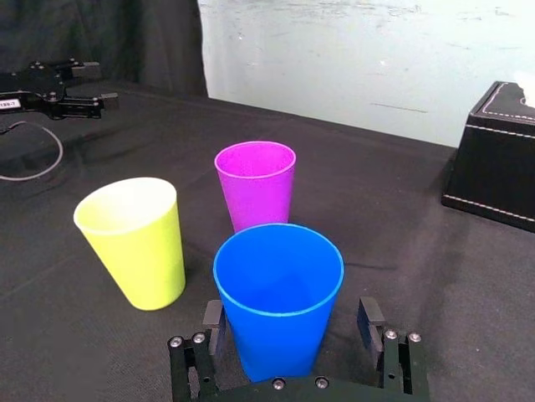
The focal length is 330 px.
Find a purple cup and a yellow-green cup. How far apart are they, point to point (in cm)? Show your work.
Purple cup: at (255, 169), depth ≈ 29.7 cm
Yellow-green cup: at (127, 219), depth ≈ 24.0 cm
Gap in the image plane ≈ 10.0 cm
Depth gap = 29.7 − 24.0 = 5.7 cm
Total distance = √(gap in the image plane² + depth gap²) = √(10.0² + 5.7²) = 11.5 cm
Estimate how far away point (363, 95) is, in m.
0.75
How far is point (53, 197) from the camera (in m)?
0.38
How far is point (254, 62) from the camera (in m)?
0.89
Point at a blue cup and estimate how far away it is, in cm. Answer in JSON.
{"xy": [279, 271], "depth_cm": 20.1}
